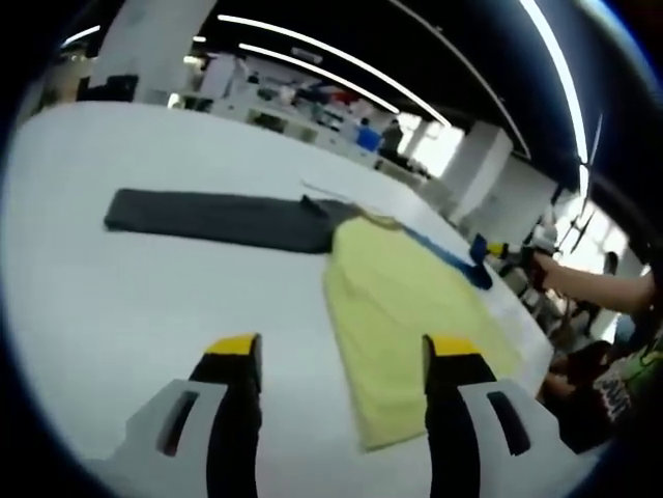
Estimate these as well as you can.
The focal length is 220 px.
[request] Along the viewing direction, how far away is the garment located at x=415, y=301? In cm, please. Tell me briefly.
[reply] I'd estimate 29.1 centimeters.
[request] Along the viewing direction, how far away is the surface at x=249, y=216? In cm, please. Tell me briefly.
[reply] I'd estimate 27.8 centimeters.
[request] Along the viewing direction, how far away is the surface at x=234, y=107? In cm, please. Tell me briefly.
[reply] I'd estimate 164.1 centimeters.
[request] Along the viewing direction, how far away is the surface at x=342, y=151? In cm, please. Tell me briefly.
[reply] I'd estimate 228.3 centimeters.
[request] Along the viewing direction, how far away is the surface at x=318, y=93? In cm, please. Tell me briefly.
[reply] I'd estimate 509.4 centimeters.
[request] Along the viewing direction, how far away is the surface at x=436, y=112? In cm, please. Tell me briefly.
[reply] I'd estimate 463.2 centimeters.
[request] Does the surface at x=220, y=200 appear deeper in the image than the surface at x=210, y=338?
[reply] yes
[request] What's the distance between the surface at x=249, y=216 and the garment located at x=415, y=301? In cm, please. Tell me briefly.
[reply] My estimate is 25.8 centimeters.
